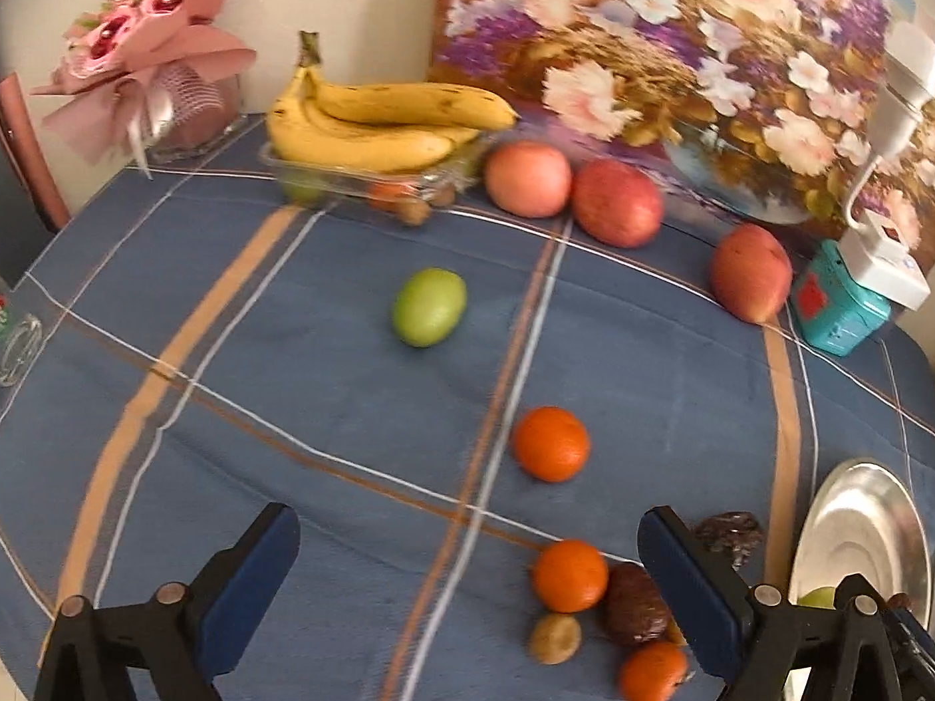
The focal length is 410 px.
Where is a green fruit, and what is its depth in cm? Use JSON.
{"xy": [430, 304], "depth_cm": 23.1}
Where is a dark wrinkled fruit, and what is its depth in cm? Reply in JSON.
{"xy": [637, 616], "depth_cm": 15.6}
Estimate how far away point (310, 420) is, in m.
0.222
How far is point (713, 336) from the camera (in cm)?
26.7
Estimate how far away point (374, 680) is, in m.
0.157
